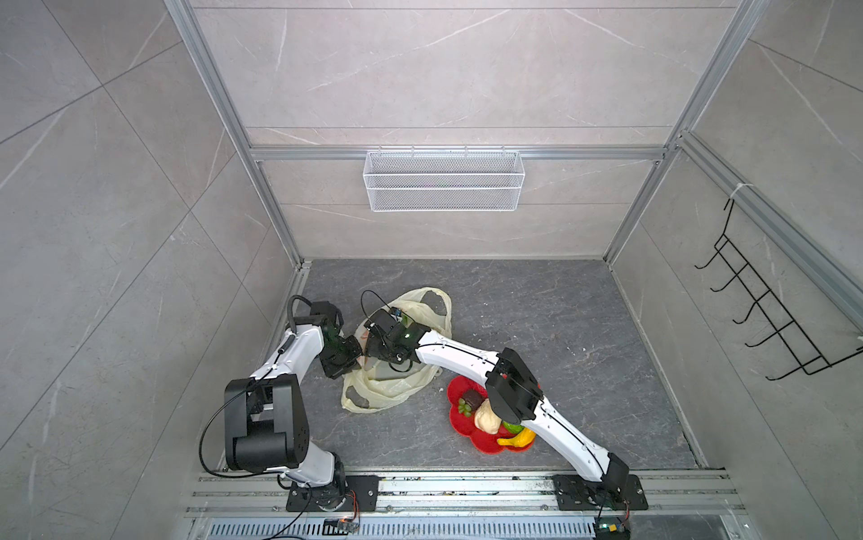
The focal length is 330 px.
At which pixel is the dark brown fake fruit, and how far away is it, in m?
(474, 397), 0.840 m
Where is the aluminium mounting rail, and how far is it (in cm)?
(213, 492), 76.5 cm
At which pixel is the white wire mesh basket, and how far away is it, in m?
(391, 186), 0.952 m
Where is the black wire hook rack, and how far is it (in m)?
(807, 360), 0.597 m
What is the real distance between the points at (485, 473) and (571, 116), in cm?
93.7
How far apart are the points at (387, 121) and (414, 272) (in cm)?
49.8
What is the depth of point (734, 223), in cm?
77.1
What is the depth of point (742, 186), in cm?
70.9
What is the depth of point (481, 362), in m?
0.635
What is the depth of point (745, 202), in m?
0.699
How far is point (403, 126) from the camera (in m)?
0.890
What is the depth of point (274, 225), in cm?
110.1
